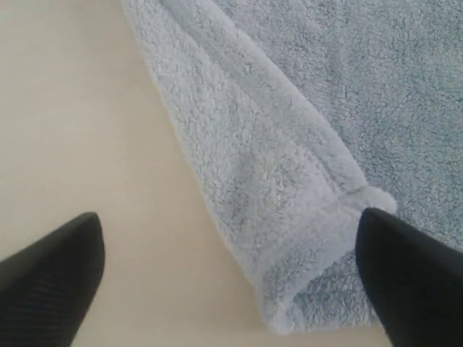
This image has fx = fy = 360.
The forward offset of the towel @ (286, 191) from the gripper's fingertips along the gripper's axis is 2.8 in.
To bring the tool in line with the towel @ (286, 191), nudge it right.
